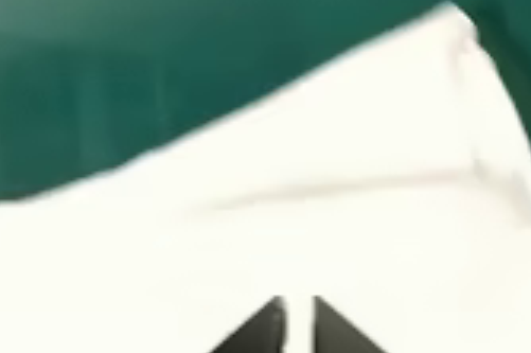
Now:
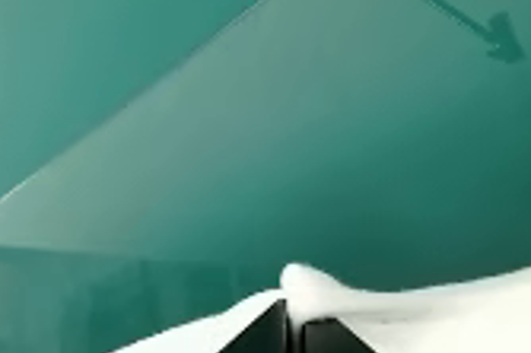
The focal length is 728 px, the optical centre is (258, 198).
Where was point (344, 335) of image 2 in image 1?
on the gripper
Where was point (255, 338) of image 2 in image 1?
on the gripper
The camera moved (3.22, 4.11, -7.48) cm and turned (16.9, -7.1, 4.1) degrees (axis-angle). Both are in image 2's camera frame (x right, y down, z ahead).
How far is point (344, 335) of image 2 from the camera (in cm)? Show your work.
In image 1: it moves with the camera, so can't triangulate
Depth ≈ 13.9 cm
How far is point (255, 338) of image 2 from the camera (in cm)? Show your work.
In image 1: it moves with the camera, so can't triangulate
Depth ≈ 13.9 cm
